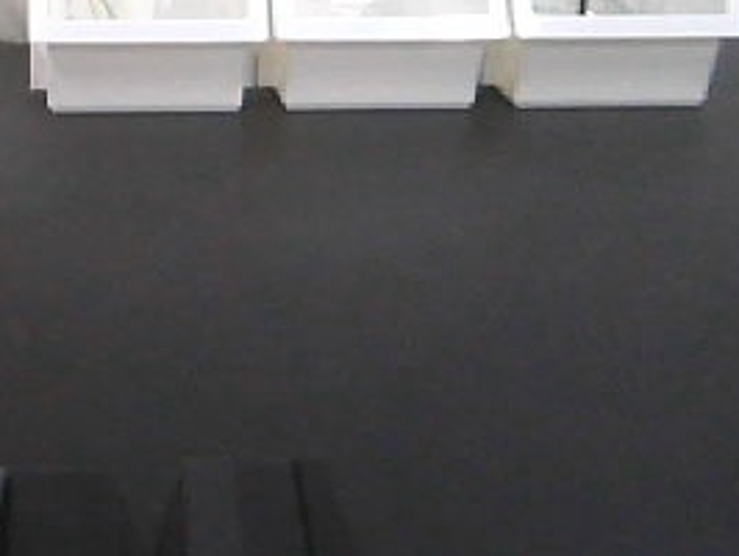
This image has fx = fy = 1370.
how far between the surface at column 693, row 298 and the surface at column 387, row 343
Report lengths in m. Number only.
0.157

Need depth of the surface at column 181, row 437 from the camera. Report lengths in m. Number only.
0.514

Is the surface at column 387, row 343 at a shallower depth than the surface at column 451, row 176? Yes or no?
yes

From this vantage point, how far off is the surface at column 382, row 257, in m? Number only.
0.688

